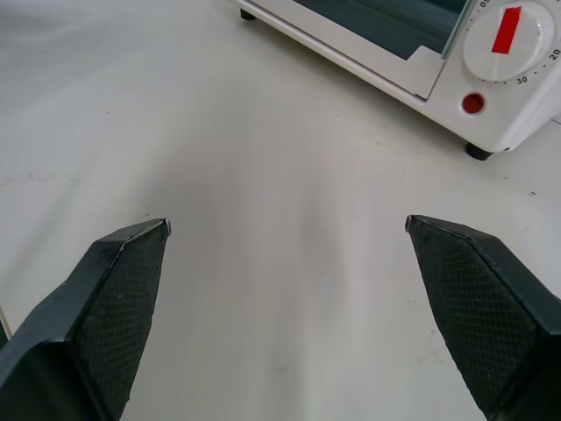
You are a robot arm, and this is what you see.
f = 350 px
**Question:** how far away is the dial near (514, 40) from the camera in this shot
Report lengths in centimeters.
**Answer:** 18.5 centimeters

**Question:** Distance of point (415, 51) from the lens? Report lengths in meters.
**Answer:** 0.227 meters

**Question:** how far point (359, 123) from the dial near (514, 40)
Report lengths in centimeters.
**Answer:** 10.3 centimeters

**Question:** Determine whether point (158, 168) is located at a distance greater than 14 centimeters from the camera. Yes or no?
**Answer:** yes

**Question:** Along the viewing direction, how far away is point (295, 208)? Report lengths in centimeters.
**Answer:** 20.5 centimeters

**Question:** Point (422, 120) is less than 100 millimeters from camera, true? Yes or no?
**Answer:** no

